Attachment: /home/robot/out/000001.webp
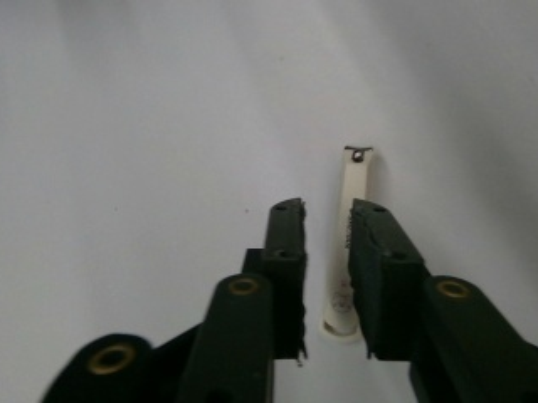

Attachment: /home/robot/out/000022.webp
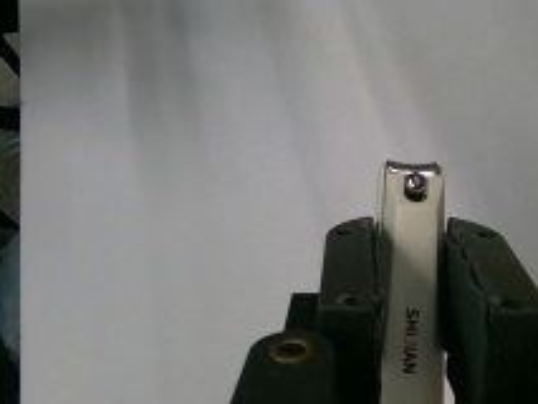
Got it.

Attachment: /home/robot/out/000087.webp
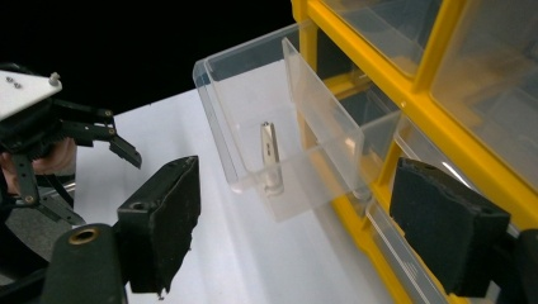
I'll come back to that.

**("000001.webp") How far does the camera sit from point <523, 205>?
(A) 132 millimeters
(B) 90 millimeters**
A

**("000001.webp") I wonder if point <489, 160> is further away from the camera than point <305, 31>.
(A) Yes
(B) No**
B

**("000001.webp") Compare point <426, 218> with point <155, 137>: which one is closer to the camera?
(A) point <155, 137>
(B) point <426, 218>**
B

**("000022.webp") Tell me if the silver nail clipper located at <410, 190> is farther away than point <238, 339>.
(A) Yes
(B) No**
B

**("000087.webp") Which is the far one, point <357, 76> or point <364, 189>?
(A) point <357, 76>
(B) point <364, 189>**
A

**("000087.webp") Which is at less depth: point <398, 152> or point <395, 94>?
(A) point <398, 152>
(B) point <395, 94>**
B

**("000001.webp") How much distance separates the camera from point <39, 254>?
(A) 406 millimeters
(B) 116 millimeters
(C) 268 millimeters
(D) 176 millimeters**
D

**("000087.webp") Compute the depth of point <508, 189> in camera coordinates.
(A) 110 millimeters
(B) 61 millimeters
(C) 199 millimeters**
A

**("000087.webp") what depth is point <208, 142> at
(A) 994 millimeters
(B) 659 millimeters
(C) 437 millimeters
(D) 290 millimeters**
C

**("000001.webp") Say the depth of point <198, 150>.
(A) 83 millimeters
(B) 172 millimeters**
B

